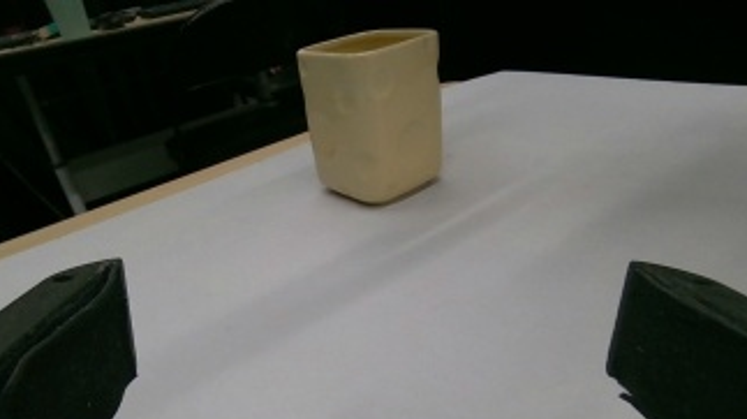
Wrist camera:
Give your best guess for how wide the cup at (x=371, y=86) is. Round it. Reply in plain English. Answer: I'd estimate 0.10 m.
Tell me the distance between the camera and the cup at (x=371, y=86). Round it. Reply in plain English. Answer: The depth is 0.33 m.
